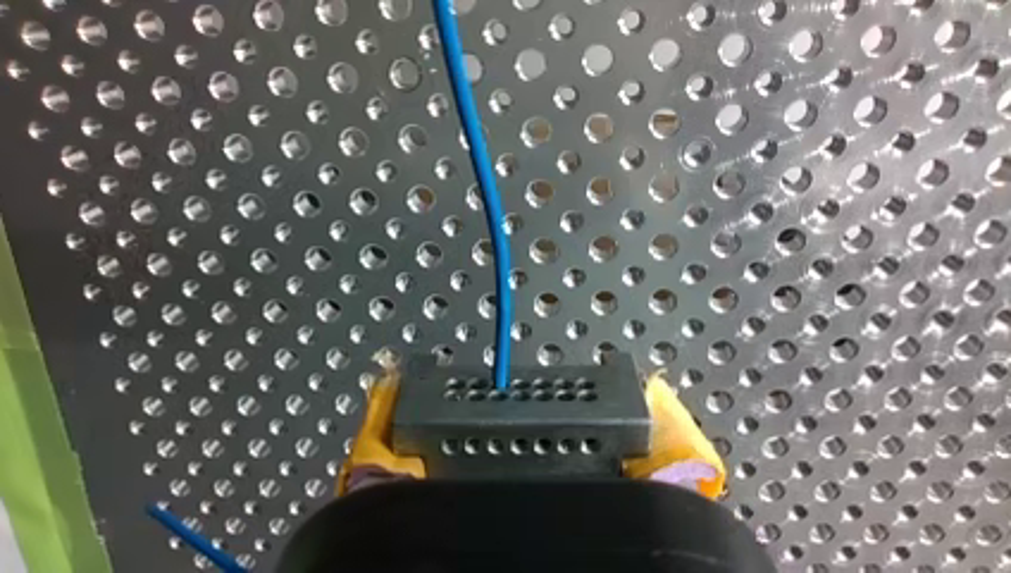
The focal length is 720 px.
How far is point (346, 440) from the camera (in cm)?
28.7
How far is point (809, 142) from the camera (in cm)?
22.2
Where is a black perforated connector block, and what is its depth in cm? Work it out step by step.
Pixel: (556, 426)
Edges: (394, 417), (647, 417)
Apparent span = 647 − 394 = 253 px
True span ≈ 4.1 cm
Distance = focal length × true span ÷ apparent span = 720 × 4.1 ÷ 253 = 11.7 cm
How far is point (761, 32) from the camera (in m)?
0.211
